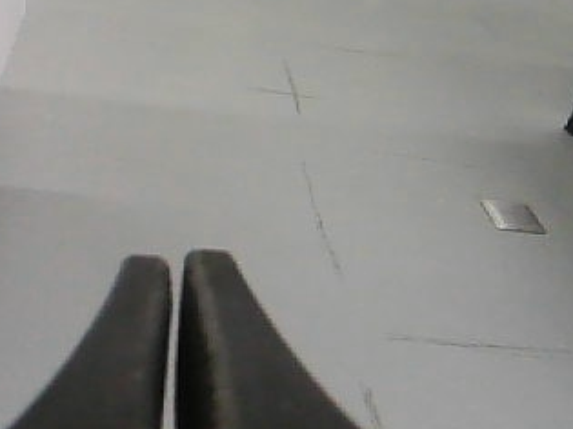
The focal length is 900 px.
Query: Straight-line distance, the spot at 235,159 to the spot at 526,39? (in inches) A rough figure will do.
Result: About 65 in
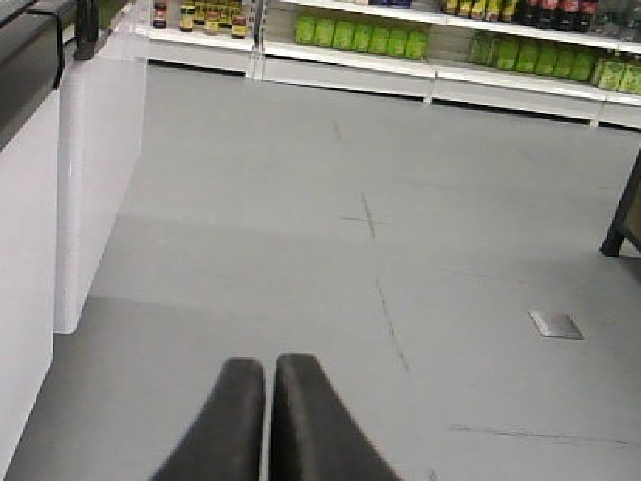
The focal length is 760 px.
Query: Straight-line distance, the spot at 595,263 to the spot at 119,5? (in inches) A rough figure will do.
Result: About 76 in
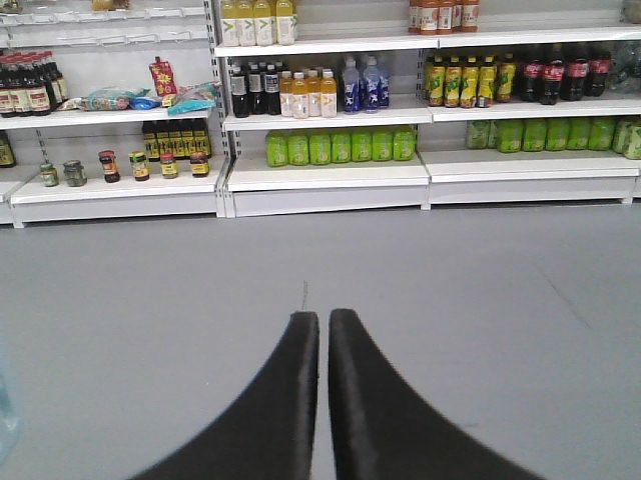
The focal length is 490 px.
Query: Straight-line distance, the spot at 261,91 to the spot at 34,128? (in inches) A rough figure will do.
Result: About 45 in
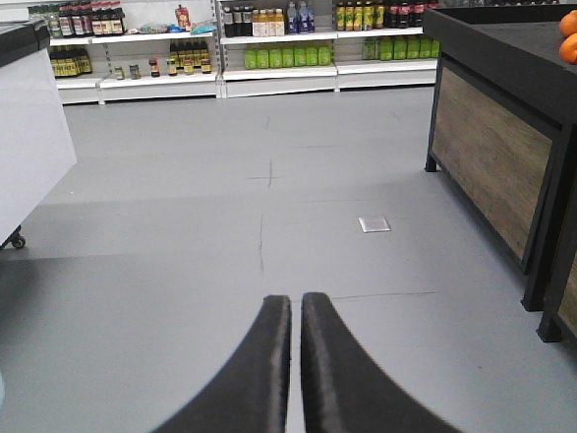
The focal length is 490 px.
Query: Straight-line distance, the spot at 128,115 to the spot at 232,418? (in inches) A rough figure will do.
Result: About 151 in
